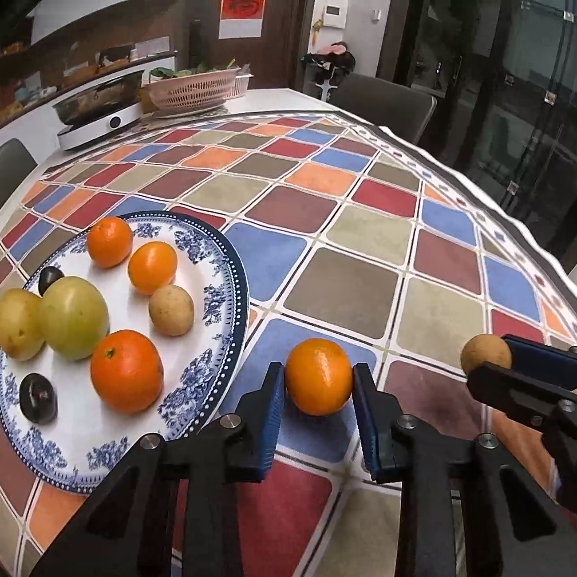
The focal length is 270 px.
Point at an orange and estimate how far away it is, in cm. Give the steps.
Location: (317, 369)
Edges: (318, 338), (318, 415)
Apparent span = 415 − 338 = 77 px
True span ≈ 3.4 cm
Distance from the camera = focal length × true span ÷ apparent span = 270 × 3.4 ÷ 77 = 11.9 cm
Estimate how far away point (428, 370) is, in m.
0.150
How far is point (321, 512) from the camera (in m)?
0.096
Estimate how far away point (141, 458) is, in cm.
5.5
